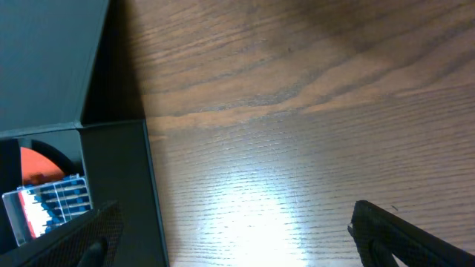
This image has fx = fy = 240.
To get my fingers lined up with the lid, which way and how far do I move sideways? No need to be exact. 7 inches to the left to line up with the lid.
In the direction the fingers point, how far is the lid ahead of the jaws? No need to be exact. 8 inches forward.
